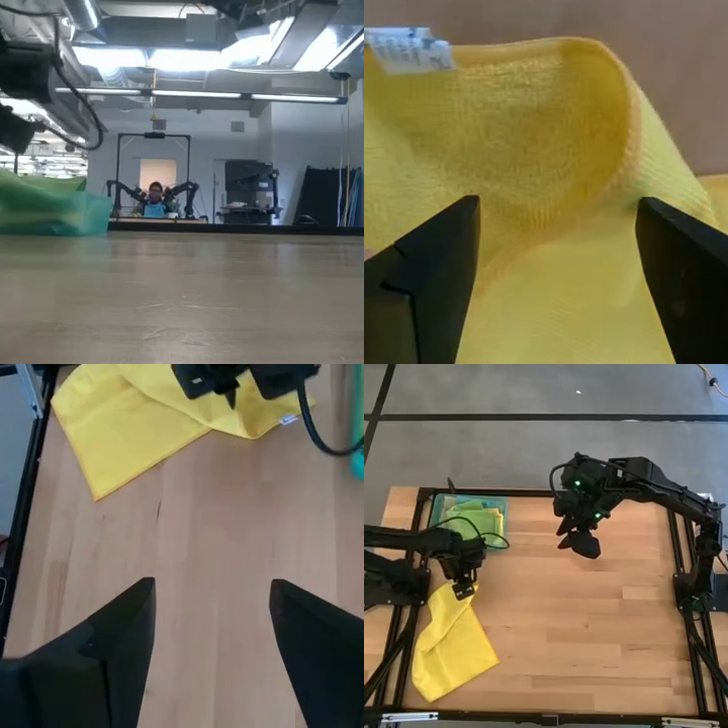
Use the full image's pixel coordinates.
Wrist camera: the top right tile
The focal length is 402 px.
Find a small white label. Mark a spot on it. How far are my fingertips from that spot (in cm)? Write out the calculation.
Where the fingertips would meet: at (563, 219), depth: about 11.0 cm
Small white label: at (405, 49), depth: about 11.2 cm
Forward = object depth - fingertip depth = 11.2 - 11.0 = 0.2 cm
Right of the fingertips: about -4.4 cm
Down from the fingertips: about -4.7 cm
Straight-line distance = sqrt(forward^2 + right^2 + down^2) = sqrt(0.2^2 + (-4.4)^2 + (-4.7)^2) = 6.4 cm
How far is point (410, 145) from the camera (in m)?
0.125
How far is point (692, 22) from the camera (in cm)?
12.8
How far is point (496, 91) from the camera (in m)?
0.121
